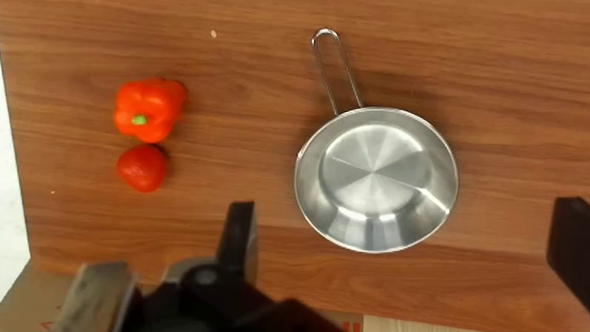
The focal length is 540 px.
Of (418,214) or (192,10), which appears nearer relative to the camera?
(192,10)

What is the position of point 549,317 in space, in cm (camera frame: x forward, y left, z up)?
(51.4, -24.3, -14.5)

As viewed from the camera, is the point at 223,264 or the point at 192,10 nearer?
the point at 223,264

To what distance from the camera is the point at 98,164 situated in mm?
506

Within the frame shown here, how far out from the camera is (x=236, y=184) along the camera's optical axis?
496 mm

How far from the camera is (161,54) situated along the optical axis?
0.453 metres

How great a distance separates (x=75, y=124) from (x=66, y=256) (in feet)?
0.483

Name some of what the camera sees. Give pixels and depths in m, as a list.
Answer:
- table (538, 80): 0.422 m
- pan (374, 179): 0.468 m

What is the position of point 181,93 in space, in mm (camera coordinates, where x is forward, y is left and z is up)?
(445, 92, 60)

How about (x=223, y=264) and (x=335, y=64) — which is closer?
(x=223, y=264)

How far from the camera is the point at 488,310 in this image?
0.519 m

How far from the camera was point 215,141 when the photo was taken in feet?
1.577

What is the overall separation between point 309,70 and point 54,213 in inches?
11.43

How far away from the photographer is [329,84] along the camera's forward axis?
17.51 inches

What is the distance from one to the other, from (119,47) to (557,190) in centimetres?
38.9

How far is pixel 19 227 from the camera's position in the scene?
1492 mm

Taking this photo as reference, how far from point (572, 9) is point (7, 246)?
1.552m

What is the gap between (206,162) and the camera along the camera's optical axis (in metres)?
0.491
